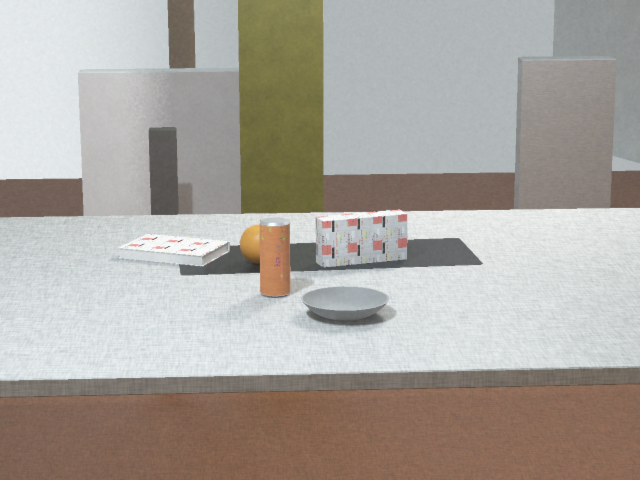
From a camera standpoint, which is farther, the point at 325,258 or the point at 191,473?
the point at 191,473

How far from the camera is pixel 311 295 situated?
2.56 m

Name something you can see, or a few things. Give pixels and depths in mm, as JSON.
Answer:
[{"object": "book", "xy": [174, 250], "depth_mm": 2876}, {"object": "can", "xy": [274, 257], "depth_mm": 2611}]

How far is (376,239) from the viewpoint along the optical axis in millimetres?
2853

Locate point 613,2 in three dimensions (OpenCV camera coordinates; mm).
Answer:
(1502, -1216, 7711)

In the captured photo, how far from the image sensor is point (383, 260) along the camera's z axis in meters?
2.87

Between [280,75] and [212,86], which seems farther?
[212,86]

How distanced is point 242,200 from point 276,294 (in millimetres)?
1853

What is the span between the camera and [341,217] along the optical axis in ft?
9.30

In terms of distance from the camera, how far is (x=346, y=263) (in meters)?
2.84

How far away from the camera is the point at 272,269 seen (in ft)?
8.59

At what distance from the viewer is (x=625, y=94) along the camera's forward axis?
7.70 m

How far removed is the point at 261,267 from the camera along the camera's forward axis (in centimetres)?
263.0

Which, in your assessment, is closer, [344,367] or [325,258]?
[344,367]

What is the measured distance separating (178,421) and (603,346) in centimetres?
194.3

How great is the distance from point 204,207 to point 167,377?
2701 mm

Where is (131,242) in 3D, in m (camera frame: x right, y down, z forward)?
(-0.368, 0.005, 2.939)

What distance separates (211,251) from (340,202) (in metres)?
3.91
